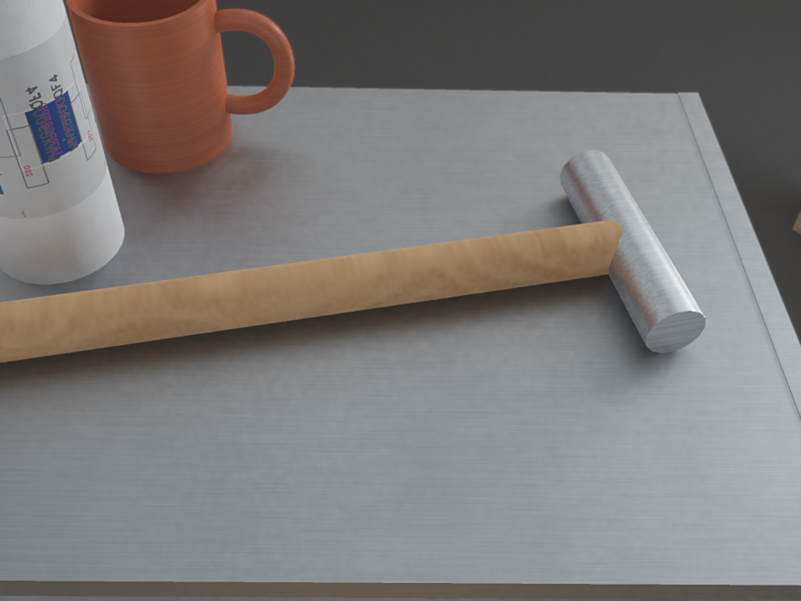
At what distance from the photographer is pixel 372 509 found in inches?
13.20

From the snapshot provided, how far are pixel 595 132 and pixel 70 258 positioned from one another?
0.933ft

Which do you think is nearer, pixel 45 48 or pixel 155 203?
pixel 45 48

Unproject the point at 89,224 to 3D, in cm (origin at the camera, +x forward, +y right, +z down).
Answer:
(40.0, -13.8, -3.4)

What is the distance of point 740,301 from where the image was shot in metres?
0.41

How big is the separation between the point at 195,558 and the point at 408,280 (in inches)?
5.67

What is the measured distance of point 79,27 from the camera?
41.7 centimetres

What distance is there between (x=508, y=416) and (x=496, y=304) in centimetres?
6.3

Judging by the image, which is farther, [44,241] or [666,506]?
[44,241]

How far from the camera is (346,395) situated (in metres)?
0.37

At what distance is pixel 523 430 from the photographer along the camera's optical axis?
0.36m

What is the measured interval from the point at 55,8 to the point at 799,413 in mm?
335

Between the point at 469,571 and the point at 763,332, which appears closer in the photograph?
the point at 469,571

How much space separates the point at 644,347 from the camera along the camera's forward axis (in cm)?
39.3

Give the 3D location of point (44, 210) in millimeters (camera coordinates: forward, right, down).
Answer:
(381, -151, -38)

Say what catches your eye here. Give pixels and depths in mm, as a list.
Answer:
- mug [169, 77]: 428 mm

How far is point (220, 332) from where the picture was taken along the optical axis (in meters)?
0.39

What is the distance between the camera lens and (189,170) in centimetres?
46.8
